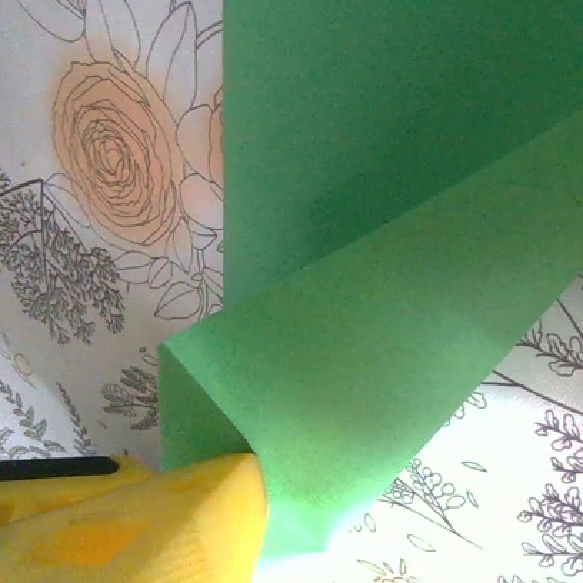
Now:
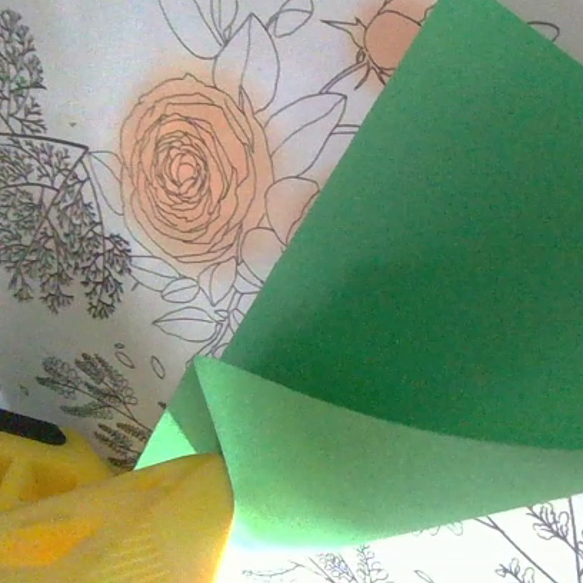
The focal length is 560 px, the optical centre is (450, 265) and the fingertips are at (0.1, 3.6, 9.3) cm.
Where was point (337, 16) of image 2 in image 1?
out of view
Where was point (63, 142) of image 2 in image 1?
[25, 184]
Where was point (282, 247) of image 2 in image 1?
[211, 186]
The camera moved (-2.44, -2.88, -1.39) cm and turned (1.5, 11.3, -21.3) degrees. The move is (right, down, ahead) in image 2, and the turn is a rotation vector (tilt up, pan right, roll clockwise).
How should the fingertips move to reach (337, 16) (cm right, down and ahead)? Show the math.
Match in image 1: out of view, so can't triangulate
Estimated depth ≈ 10.0 cm
Right of the camera = (x − centre x) × depth ÷ focal length = (337 − 450) × 10.0 ÷ 560 = -2.0 cm
Down from the camera = (y − centre y) × depth ÷ focal length = (16 − 265) × 10.0 ÷ 560 = -4.4 cm
Offset = (right, down, depth) − fingertips = (-2.0, -4.4, 10.0) − (0.1, 3.6, 9.3) = (-2.1, -8.0, 0.7) cm
If I closed now, would that point be between the fingertips? no
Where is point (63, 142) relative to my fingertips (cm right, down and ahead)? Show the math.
Match in image 1: (25, 184)
Lens distortion: small
Corrected for the turn = (25, 184) rotated by (-1.5, -11.3, 21.3) degrees = (-103, -13)
Parallax in x = -103 − 63 = -166 px
Pixels from centre = -103 − 450 = -553 px
Depth = (focal length × move right − pixels from centre × move ahead) ÷ parallax = (560 × (-2.44) − (-553) × (-1.39)) ÷ (-166) = (-1366.4 − 768.67) ÷ (-166) = -2135.07 ÷ (-166) = 12.9 cm
Right of the camera = (x − centre x) × depth ÷ focal length = (63 − 450) × 12.9 ÷ 560 = -8.9 cm
Down from the camera = (y − centre y) × depth ÷ focal length = (142 − 265) × 12.9 ÷ 560 = -2.8 cm
Offset = (right, down, depth) − fingertips = (-8.9, -2.8, 12.9) − (0.1, 3.6, 9.3) = (-9.0, -6.4, 3.6) cm
If I closed now, would that point be between the fingertips? no
